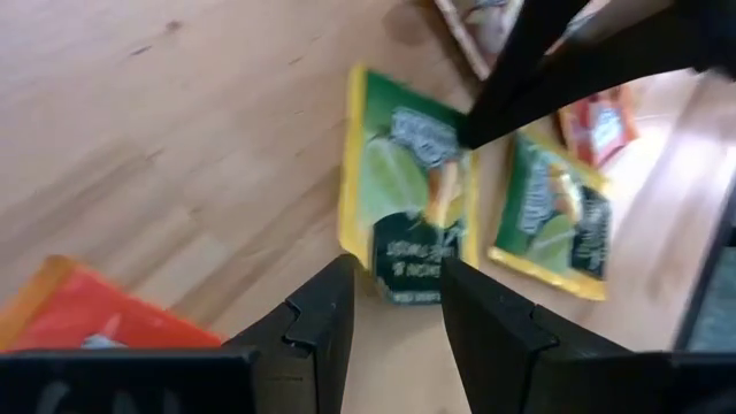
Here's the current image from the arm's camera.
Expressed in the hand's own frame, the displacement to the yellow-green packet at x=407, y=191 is 0.3 cm right, 1.7 cm up and 3.0 cm forward.
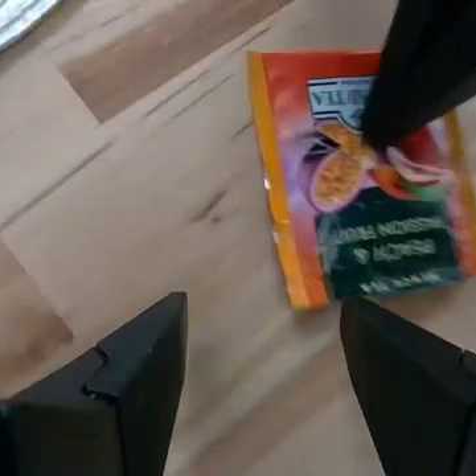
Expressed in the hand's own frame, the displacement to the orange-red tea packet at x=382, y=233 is 3.3 cm right, 1.5 cm up and 2.2 cm forward.
